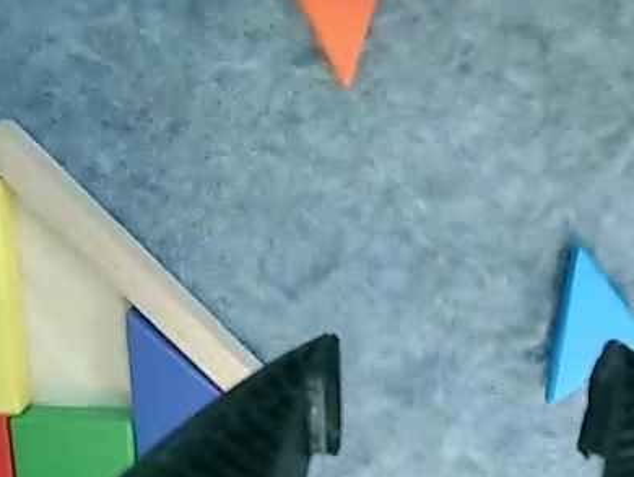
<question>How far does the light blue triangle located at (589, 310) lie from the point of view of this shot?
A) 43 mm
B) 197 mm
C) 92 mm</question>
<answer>B)</answer>
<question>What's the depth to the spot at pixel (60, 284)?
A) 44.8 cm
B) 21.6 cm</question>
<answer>B)</answer>
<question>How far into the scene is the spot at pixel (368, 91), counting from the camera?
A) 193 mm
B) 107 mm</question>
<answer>A)</answer>
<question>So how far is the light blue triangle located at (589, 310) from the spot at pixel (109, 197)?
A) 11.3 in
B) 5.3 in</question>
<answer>B)</answer>
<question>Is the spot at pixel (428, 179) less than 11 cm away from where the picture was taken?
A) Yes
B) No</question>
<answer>B)</answer>
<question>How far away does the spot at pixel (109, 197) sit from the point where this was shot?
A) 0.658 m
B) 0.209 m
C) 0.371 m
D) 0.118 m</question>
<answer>B)</answer>
